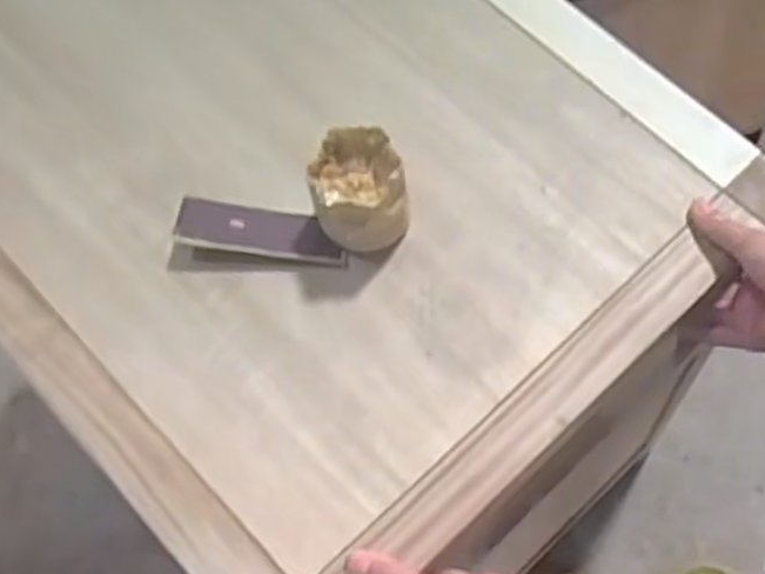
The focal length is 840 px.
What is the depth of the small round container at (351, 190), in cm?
53.1
